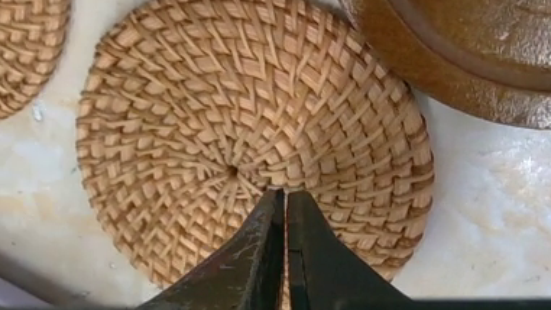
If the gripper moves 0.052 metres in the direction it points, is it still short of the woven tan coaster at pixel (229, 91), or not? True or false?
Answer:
false
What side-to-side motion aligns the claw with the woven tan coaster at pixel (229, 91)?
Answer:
Close to 1.6 centimetres left.
